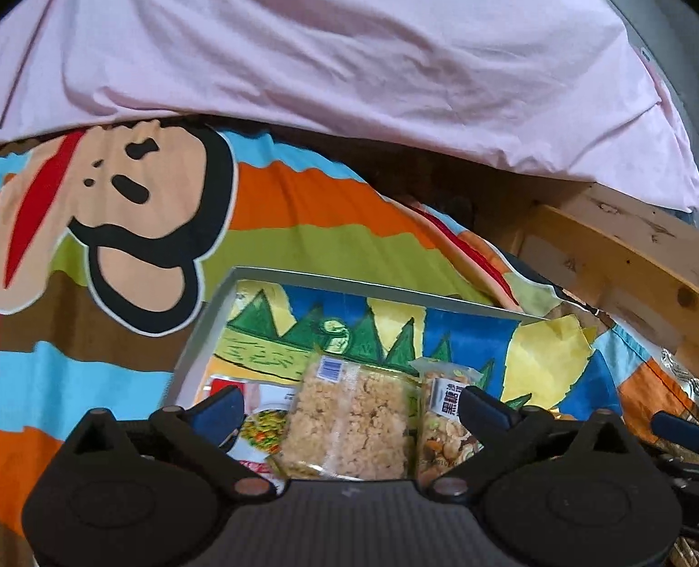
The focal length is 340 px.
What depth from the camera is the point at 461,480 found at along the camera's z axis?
2.32 inches

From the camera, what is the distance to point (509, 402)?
0.250 meters

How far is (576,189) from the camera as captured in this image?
43.5 centimetres

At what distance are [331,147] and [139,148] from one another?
26.3 cm

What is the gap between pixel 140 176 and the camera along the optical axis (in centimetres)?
28.9

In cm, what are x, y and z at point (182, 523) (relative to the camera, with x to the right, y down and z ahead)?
(-2.9, 4.1, 4.2)

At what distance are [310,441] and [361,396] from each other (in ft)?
0.160

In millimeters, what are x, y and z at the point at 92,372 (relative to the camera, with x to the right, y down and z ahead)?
(-180, 58, 178)

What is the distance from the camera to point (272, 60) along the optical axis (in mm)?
360

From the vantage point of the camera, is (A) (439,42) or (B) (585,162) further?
(B) (585,162)

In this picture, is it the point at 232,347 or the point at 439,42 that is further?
the point at 439,42

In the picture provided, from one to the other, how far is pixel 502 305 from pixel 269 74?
39.4 cm

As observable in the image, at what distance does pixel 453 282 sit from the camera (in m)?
0.355

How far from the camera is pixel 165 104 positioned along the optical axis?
1.090 feet

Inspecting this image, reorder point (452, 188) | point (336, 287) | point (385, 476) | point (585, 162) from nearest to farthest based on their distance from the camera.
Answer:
point (385, 476) → point (336, 287) → point (585, 162) → point (452, 188)

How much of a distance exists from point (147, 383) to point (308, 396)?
0.393 ft

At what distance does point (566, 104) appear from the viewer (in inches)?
15.06

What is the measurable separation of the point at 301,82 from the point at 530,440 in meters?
0.433

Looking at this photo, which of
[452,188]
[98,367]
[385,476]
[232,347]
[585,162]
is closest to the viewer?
[385,476]

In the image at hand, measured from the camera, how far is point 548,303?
35.7cm

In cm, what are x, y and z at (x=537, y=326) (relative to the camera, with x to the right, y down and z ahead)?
(18.6, 4.0, 29.4)

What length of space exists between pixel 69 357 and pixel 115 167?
0.701ft

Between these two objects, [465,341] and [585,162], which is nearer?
[465,341]
